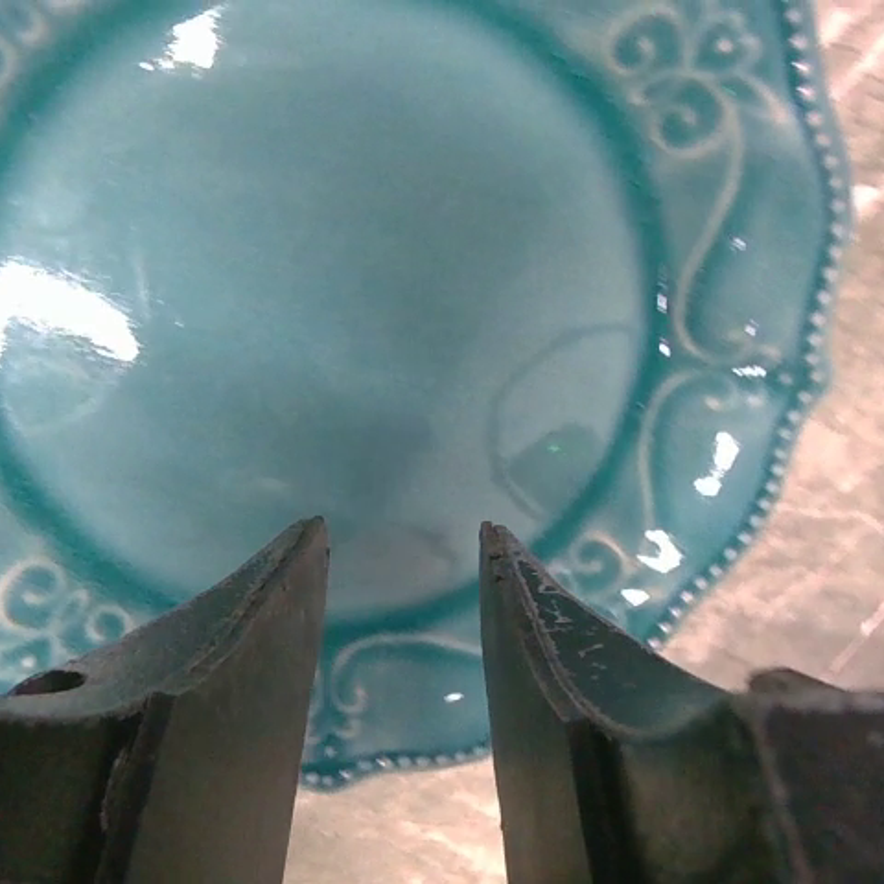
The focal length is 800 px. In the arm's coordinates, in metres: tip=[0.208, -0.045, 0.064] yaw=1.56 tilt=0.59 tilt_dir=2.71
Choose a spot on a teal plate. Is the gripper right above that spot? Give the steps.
Teal plate: at (172, 275)
Where the gripper would land: (374, 488)
Gap right in the picture: about -0.038 m
Gap up in the picture: about 0.048 m
Picture right, in the arm's axes = (cos(yaw), sin(yaw)) = (cos(1.56), sin(1.56)) = (0.011, 1.000)
Picture up, in the arm's axes = (-sin(yaw), cos(yaw)) = (-1.000, 0.011)
Move = gap right * picture right + gap up * picture up = -0.038 * (0.011, 1.000) + 0.048 * (-1.000, 0.011) = (-0.048, -0.037) m
Goal = tip + move = (0.208, -0.045) + (-0.048, -0.037) = (0.160, -0.082) m
Length of the move = sqrt((-0.048)^2 + (-0.037)^2) = 0.061 m
Lined up (within 0.02 m)? 0.061 >= 0.02, so no
